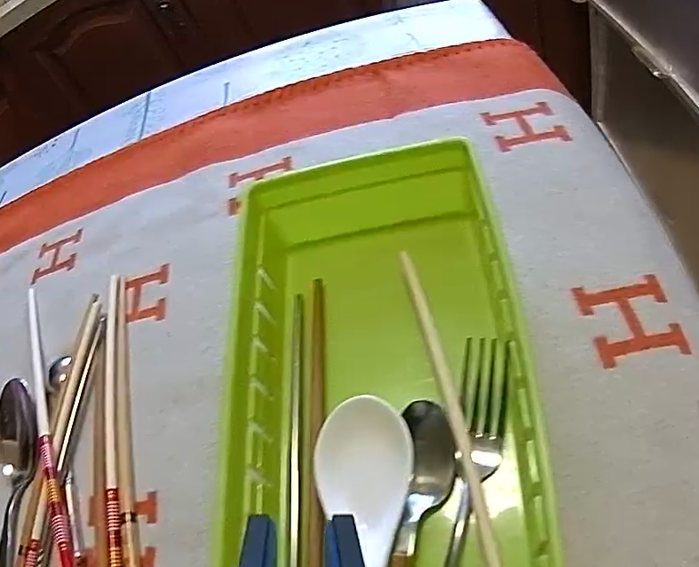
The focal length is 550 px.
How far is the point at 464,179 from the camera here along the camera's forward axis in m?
0.273

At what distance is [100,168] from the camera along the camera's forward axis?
44.1 cm

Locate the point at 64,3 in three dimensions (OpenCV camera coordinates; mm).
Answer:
(-501, -555, 818)

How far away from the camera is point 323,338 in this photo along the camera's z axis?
10.33 inches

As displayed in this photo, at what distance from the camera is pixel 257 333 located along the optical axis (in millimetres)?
237

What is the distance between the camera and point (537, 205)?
282mm

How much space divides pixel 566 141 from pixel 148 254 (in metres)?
0.276

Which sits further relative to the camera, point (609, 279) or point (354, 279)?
point (354, 279)

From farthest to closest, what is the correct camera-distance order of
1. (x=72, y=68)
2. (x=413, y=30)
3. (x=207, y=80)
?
(x=72, y=68), (x=207, y=80), (x=413, y=30)

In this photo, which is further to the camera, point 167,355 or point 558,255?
point 167,355

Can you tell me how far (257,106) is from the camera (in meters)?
0.417

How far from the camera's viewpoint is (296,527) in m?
0.204

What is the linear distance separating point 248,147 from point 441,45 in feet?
0.597

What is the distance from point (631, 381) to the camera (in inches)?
8.33

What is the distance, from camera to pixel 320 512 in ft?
0.682

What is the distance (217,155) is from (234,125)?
3.5 cm

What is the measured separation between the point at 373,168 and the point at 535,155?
105 millimetres

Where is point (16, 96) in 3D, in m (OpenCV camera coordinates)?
(-0.625, -0.400, 0.875)

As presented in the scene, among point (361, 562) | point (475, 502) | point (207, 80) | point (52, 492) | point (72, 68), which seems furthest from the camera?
point (72, 68)

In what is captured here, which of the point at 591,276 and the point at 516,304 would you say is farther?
the point at 591,276

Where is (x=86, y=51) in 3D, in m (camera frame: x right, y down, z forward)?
(-0.488, -0.477, 0.905)

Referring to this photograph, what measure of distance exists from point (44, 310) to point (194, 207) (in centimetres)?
13.2

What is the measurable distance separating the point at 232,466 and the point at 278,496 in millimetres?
35
